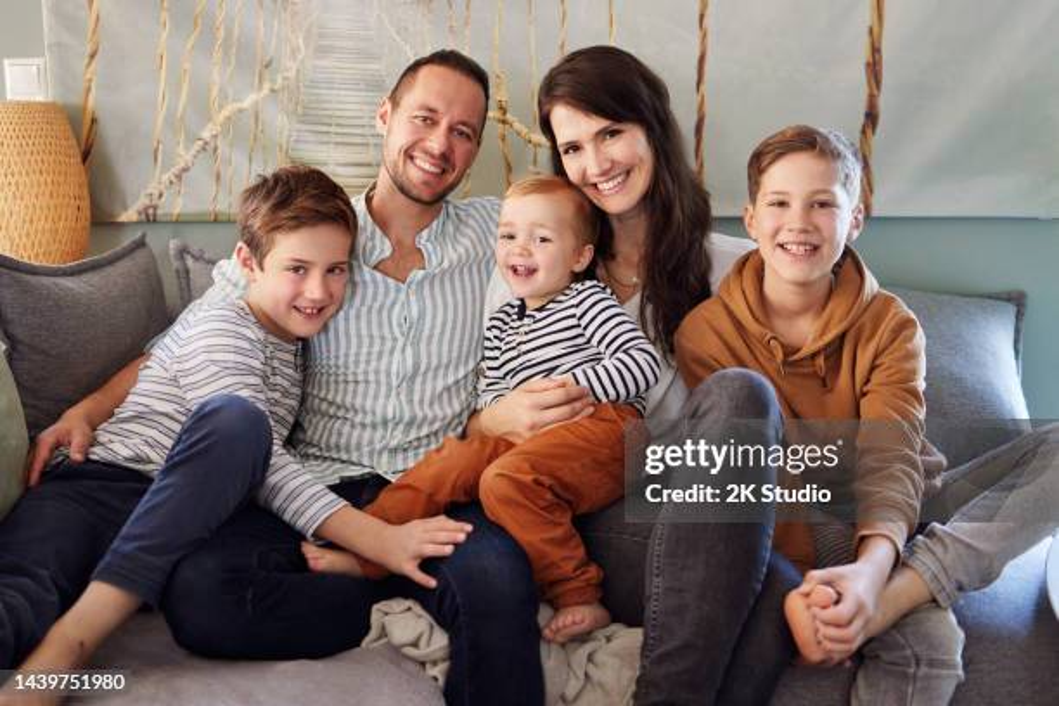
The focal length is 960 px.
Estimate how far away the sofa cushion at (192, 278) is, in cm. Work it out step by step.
Edge pixels: (183, 241), (183, 309)
True size ≈ 14.3 cm
Size in pixels = 309 - 241 = 68 px
Distance from the camera = focal length · true size / size in pixels = 960 · 14.3 / 68 = 201.9 cm
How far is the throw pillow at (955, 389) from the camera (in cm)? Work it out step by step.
Edge pixels: (918, 290), (957, 467)
True size ≈ 36.8 cm
Size in pixels = √((957 - 918)² + (467 - 290)²) = 181 px
Distance from the camera = focal length · true size / size in pixels = 960 · 36.8 / 181 = 195.2 cm
